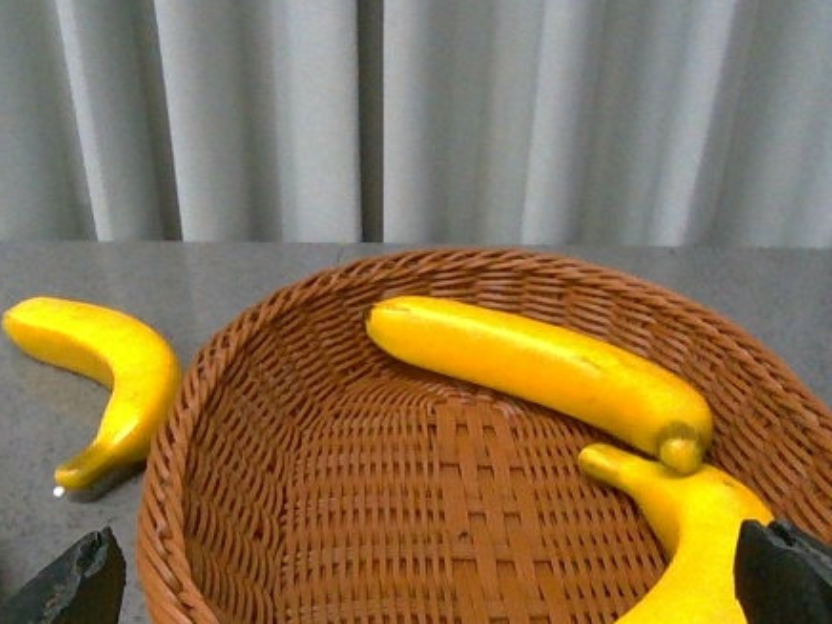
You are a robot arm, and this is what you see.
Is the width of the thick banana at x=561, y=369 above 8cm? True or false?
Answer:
False
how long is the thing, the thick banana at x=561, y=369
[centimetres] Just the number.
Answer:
17.4
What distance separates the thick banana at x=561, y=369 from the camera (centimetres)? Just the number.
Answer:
36.3
